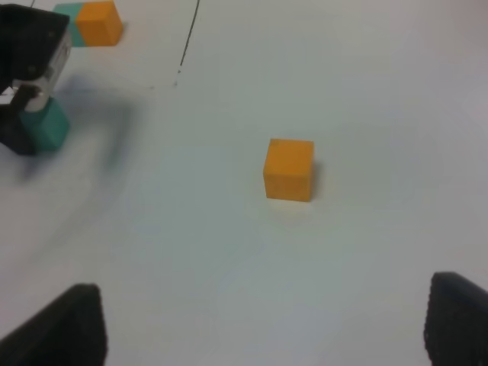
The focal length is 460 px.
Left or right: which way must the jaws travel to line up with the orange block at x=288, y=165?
Right.
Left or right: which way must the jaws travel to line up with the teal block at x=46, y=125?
Left.
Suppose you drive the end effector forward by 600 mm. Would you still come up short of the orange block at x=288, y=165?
Nope.
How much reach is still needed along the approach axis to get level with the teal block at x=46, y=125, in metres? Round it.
About 0.37 m.
